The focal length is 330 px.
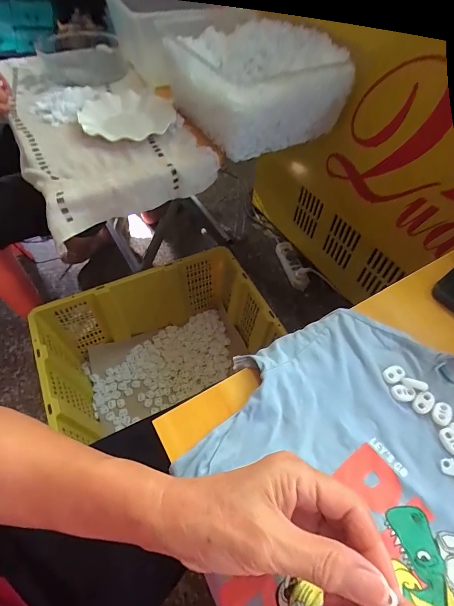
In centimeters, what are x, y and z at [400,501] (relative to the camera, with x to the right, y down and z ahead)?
(14.1, 16.1, 26.4)

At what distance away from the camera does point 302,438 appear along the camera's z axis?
0.942ft

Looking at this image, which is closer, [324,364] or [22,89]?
[324,364]

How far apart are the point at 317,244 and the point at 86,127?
27.67 inches

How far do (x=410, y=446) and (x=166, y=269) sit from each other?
62.2 cm

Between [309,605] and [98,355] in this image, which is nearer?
[309,605]

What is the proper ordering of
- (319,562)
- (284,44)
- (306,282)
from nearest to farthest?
(319,562) → (284,44) → (306,282)

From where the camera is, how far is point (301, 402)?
0.993 feet

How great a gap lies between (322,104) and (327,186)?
28.3cm

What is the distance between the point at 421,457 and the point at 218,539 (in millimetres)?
202

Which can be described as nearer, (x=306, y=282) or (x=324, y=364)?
(x=324, y=364)

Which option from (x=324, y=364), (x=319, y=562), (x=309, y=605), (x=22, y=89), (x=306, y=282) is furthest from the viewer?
(x=306, y=282)

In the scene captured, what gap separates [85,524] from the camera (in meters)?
0.23

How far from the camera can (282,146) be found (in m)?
0.63

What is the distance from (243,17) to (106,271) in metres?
0.85

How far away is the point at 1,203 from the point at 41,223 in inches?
3.33

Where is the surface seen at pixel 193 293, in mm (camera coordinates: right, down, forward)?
(-91, -27, 894)

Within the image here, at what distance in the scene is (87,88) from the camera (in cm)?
71.9

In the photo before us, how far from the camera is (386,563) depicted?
6.80 inches

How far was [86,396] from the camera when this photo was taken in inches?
30.92

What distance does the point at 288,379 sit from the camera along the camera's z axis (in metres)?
0.31

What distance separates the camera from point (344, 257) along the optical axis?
0.95 metres

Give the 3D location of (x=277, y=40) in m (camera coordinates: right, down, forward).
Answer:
(0.102, -0.531, 0.659)
